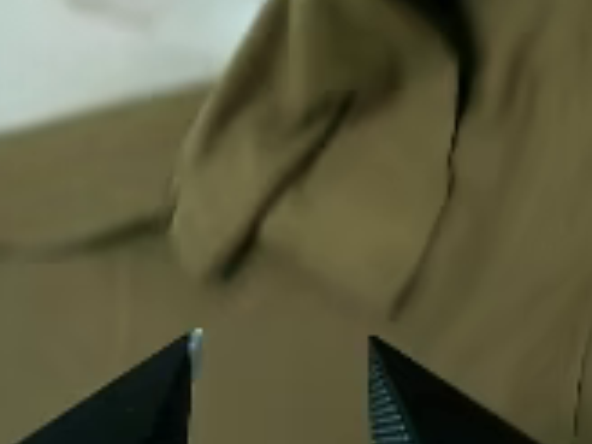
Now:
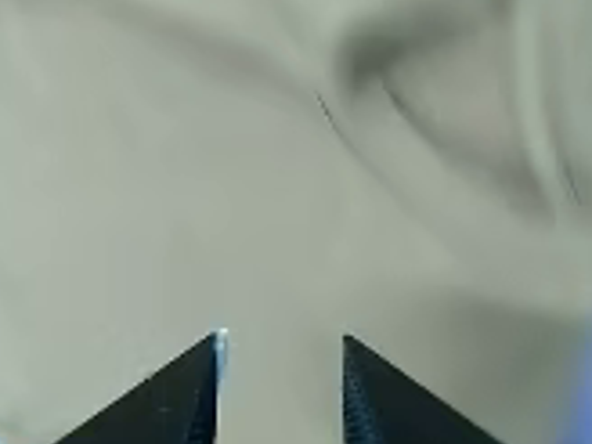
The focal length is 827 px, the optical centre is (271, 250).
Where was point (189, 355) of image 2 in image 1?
on the gripper
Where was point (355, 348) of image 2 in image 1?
on the gripper
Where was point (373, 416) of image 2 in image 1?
on the gripper
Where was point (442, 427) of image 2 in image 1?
on the gripper
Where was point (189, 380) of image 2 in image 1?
on the gripper
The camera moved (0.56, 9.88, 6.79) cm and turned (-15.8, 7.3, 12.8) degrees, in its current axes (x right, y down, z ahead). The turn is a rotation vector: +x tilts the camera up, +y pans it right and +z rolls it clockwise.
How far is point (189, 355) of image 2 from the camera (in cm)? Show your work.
In image 1: it moves with the camera, so can't triangulate
Depth ≈ 15.5 cm
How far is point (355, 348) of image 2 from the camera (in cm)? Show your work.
In image 1: it moves with the camera, so can't triangulate
Depth ≈ 16.1 cm
